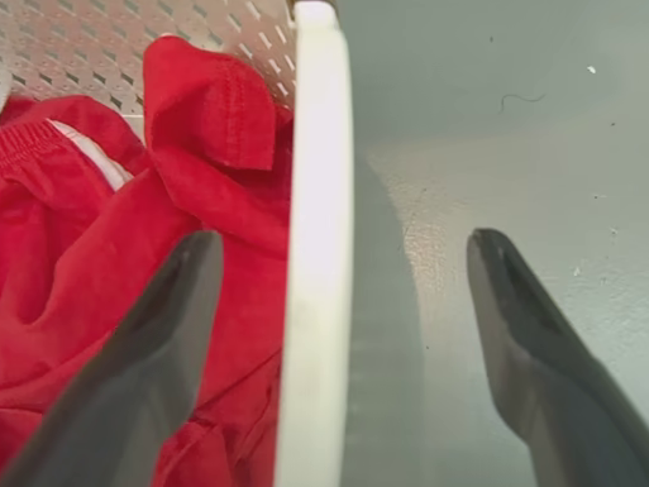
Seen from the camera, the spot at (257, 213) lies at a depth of 21.5 cm.
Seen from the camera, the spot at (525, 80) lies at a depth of 25.7 cm.
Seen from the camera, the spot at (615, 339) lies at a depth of 23.1 cm.
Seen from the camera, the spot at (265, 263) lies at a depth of 21.9 cm.
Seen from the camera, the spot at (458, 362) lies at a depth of 24.2 cm.
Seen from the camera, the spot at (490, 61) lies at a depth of 26.2 cm.
